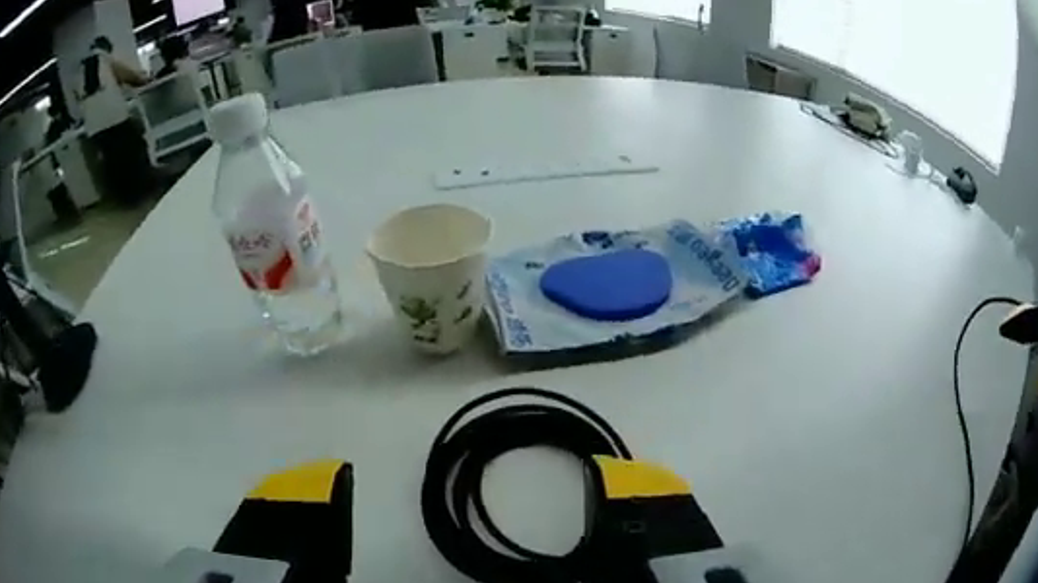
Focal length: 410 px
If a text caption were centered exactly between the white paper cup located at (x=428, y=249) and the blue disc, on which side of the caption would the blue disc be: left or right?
Right.

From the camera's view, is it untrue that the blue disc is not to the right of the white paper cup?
Yes.

